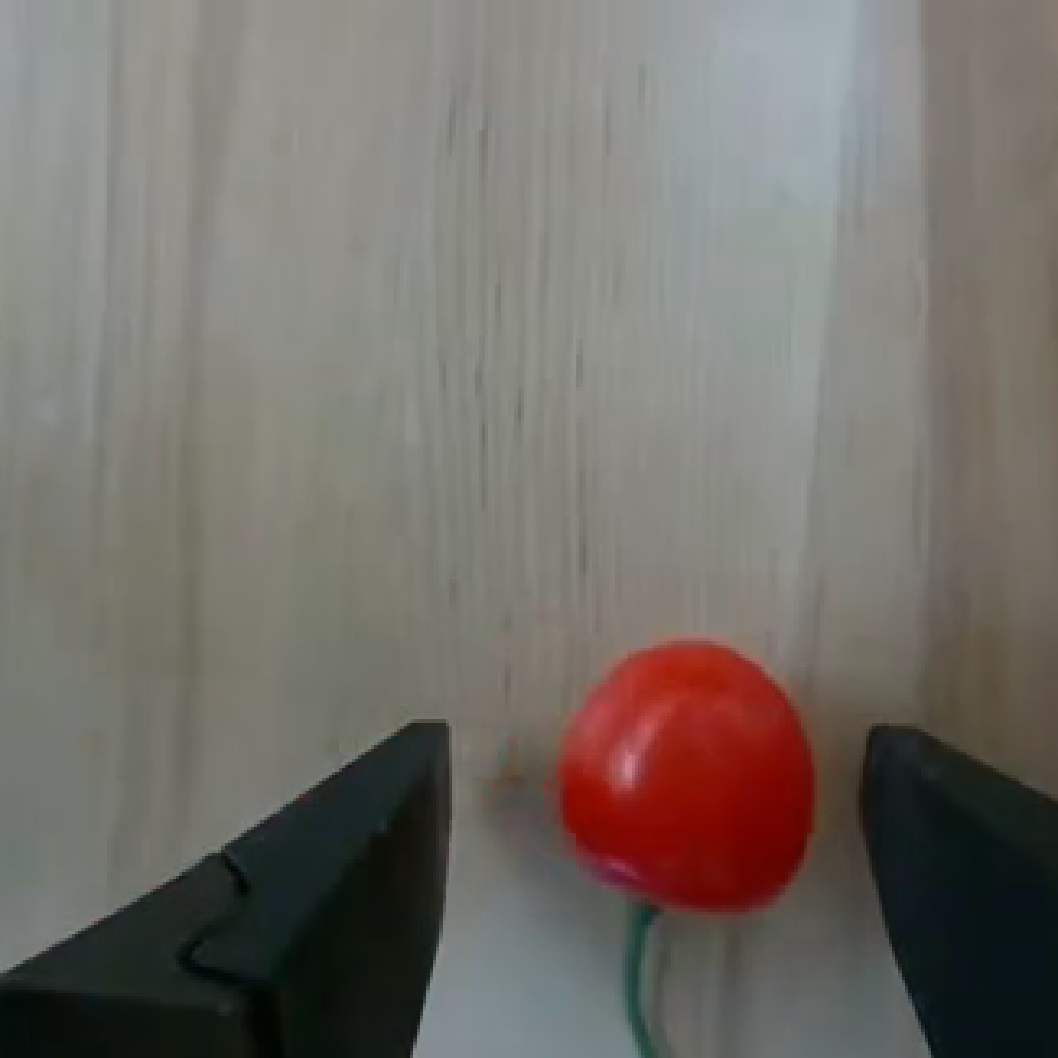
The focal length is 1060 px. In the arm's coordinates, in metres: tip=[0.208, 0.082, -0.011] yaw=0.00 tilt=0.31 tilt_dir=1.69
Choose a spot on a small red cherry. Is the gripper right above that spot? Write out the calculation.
Small red cherry: pixel (682, 776)
Spot straight below the gripper: (682, 780)
Gap right in the image ≈ 0.000 m
Gap up in the image ≈ 0.004 m
Image right, in the arm's axes = (cos(yaw), sin(yaw)) = (cos(0.00), sin(0.00)) = (1.000, 0.000)
Image up, in the arm's axes = (-sin(yaw), cos(yaw)) = (0.000, 1.000)
Move = gap right × image right + gap up × image up = 0.000 × (1.000, 0.000) + 0.004 × (0.000, 1.000) = (0.000, 0.004) m
Goal = tip + move = (0.208, 0.082) + (0.000, 0.004) = (0.208, 0.086) m
Length of the move = √(0.000² + 0.004²) = 0.004 m
Lined up (within 0.02 m)? 0.004 < 0.02, so yes
